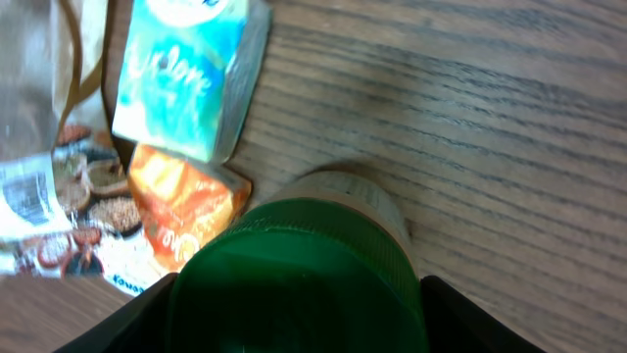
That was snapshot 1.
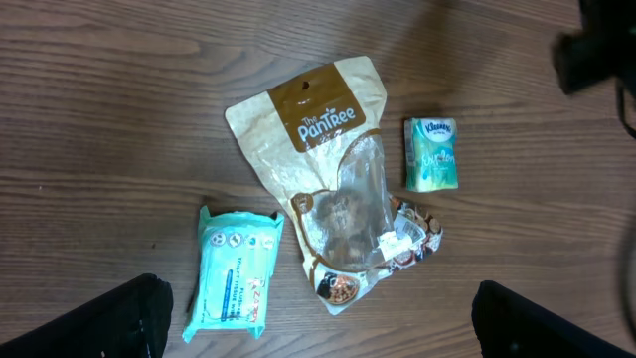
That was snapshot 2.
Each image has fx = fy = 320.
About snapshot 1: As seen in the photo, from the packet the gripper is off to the right.
